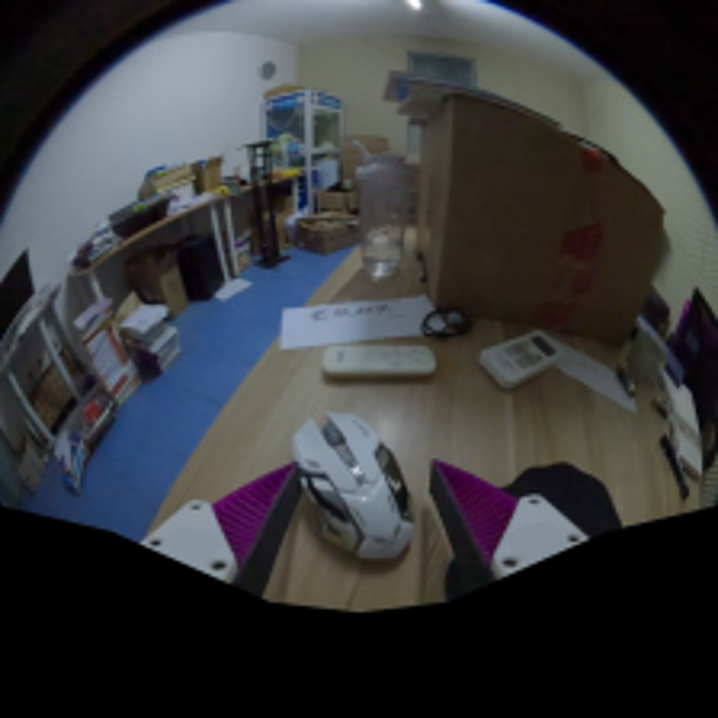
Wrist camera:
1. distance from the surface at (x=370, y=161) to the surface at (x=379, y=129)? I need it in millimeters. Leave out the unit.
3488
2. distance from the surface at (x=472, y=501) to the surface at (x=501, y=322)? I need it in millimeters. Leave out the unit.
340
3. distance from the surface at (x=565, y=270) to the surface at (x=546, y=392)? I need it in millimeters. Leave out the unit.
179
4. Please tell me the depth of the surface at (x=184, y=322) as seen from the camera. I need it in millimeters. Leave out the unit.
1691
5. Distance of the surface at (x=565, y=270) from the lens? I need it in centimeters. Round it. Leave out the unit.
30
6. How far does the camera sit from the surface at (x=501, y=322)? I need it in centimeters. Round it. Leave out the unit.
38
